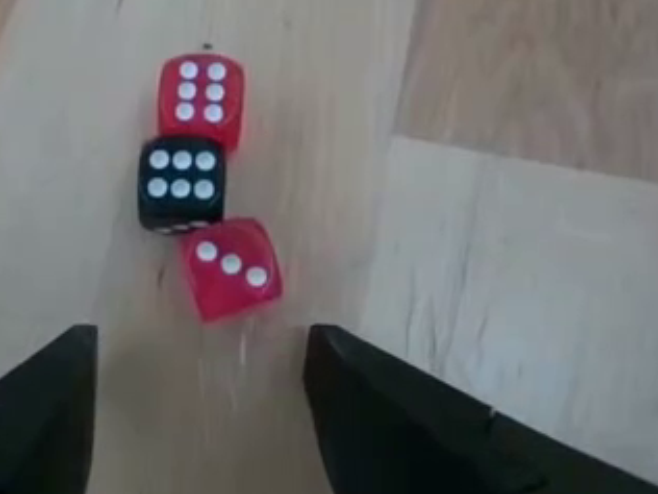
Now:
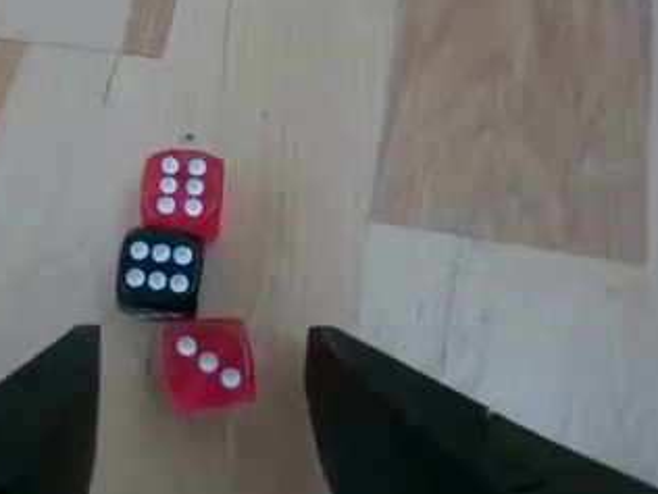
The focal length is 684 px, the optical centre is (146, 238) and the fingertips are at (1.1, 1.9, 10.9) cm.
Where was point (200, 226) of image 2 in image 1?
[221, 132]
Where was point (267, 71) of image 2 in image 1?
out of view
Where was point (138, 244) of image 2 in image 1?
[158, 153]
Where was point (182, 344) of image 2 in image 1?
[202, 250]
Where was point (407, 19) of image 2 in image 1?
out of view
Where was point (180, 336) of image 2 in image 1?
[199, 242]
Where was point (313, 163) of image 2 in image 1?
[336, 73]
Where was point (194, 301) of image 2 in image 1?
[220, 207]
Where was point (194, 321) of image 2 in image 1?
[217, 225]
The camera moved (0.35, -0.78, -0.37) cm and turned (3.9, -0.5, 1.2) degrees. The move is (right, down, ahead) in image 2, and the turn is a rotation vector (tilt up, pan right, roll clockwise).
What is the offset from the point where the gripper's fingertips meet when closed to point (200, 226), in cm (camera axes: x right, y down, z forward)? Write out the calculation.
Same point in image 1: (221, 132)
Lens distortion: small
Without the rotation = (221, 132) rotated by (-3.9, 0.5, -1.2) degrees = (225, 178)
Disparity in y = 178 − 226 = -48 px
Pixels from centre = 178 − 238 = -60 px
Depth = (focal length × move down − pixels from centre × move ahead) / disparity = (684 × (-0.78) − (-60) × (-0.37)) / (-48) = (-533.52 − 22.2) / (-48) = -555.72 / (-48) = 11.6 cm
Right of the camera = (x − centre x) × depth / focal length = (200 − 146) × 11.6 / 684 = 0.9 cm
Down from the camera = (y − centre y) × depth / focal length = (226 − 238) × 11.6 / 684 = -0.2 cm
Offset = (right, down, depth) − fingertips = (0.9, -0.2, 11.6) − (1.1, 1.9, 10.9) = (-0.2, -2.1, 0.7) cm
Between the fingers? maybe
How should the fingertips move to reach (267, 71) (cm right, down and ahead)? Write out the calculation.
Same point in image 1: out of view, so can't triangulate
Estimated depth ≈ 13.3 cm
Right of the camera = (x − centre x) × depth / focal length = (267 − 146) × 13.3 / 684 = 2.4 cm
Down from the camera = (y − centre y) × depth / focal length = (71 − 238) × 13.3 / 684 = -3.2 cm
Offset = (right, down, depth) − fingertips = (2.4, -3.2, 13.3) − (1.1, 1.9, 10.9) = (1.3, -5.1, 2.4) cm
Between the fingers? no
